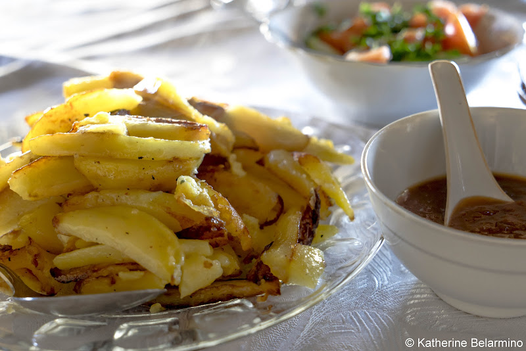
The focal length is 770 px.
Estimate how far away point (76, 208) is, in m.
0.352
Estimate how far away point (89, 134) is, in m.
0.351
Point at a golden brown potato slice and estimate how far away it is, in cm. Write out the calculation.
Position in the image: (116, 146)
Opposite edges: (29, 143), (209, 150)
Size in pixels = √((209 - 29)² + (150 - 143)²) = 180 px
Actual size ≈ 8.3 cm
Distance from the camera = focal length × actual size / size in pixels = 770 × 8.3 / 180 = 35.5 cm
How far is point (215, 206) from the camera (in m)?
0.352
